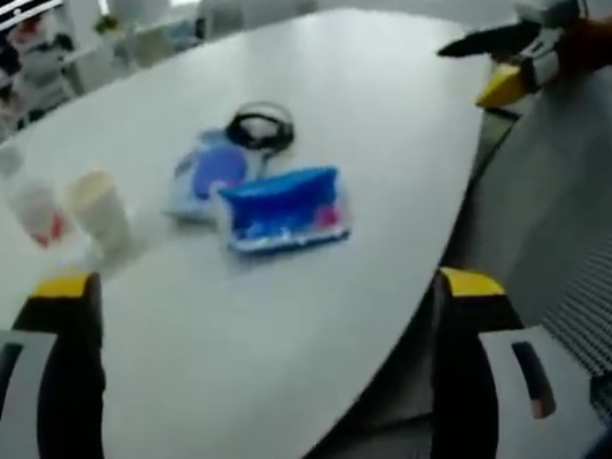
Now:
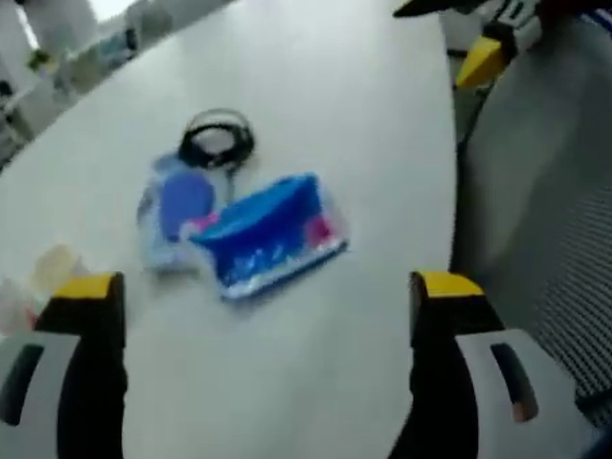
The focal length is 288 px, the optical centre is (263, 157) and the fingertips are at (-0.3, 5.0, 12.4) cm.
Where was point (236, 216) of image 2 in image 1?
[260, 186]
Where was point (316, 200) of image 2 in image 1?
[332, 190]
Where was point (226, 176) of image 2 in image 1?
[262, 157]
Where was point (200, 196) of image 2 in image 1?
[235, 168]
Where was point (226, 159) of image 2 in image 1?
[265, 144]
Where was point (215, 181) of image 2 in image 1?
[251, 159]
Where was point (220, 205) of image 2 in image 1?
[250, 178]
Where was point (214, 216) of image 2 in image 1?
[242, 184]
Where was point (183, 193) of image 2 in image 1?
[220, 163]
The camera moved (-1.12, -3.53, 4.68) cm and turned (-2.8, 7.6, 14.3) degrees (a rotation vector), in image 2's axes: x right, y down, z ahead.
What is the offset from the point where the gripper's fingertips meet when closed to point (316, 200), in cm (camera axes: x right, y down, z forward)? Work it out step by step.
In image 1: (332, 190)
Lens distortion: small
With the camera's turn undone = (332, 190) rotated by (2.8, -7.6, -14.3) degrees = (297, 162)
Parallax in y = 162 - 200 = -38 px
Pixels from centre = 162 - 157 = 5 px
Depth = (focal length × move down - pixels from centre × move ahead) / parallax = (288 × (-3.53) - 5 × 4.68) / (-38) = (-1016.64 - 23.4) / (-38) = -1040.04 / (-38) = 27.4 cm
Right of the camera ≈ 5.2 cm
Down from the camera ≈ 4.2 cm
Offset = (right, down, depth) - fingertips = (5.2, 4.2, 27.4) - (-0.3, 5.0, 12.4) = (5.5, -0.8, 15.0) cm
Between the fingers? no
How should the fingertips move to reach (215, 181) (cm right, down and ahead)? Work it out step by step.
In image 1: (251, 159)
Lens distortion: small
With the camera's turn undone = (251, 159) rotated by (2.8, -7.6, -14.3) degrees = (212, 153)
Parallax in y = 153 - 181 = -28 px
Pixels from centre = 153 - 157 = -4 px
Depth = (focal length × move down - pixels from centre × move ahead) / parallax = (288 × (-3.53) - (-4) × 4.68) / (-28) = (-1016.64 - (-18.72)) / (-28) = -997.92 / (-28) = 35.6 cm
Right of the camera ≈ -6.1 cm
Down from the camera ≈ 3.0 cm
Offset = (right, down, depth) - fingertips = (-6.1, 3.0, 35.6) - (-0.3, 5.0, 12.4) = (-5.8, -2.0, 23.2) cm
Between the fingers? no
